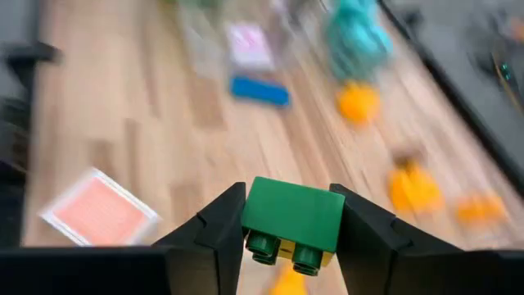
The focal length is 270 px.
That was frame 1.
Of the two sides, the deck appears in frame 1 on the left.
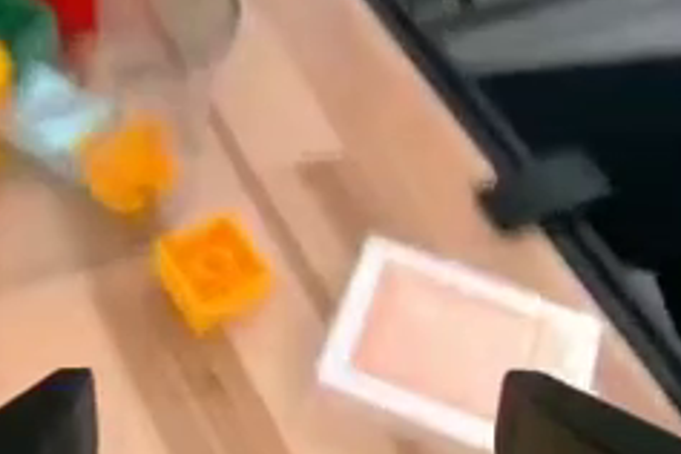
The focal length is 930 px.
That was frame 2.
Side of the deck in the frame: right.
